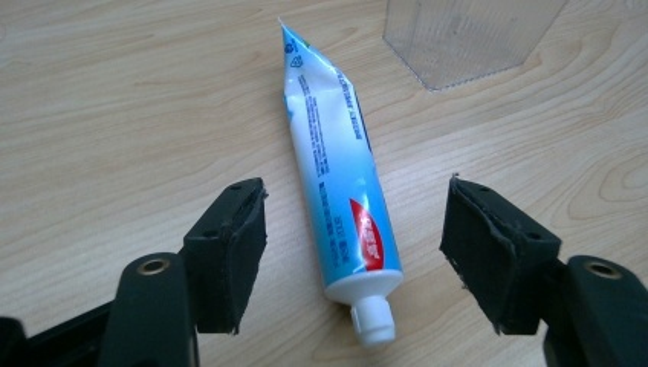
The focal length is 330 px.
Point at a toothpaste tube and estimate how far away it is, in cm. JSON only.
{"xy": [336, 184], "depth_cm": 16.8}
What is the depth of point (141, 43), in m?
0.274
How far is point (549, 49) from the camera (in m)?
0.294
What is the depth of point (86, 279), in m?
0.170
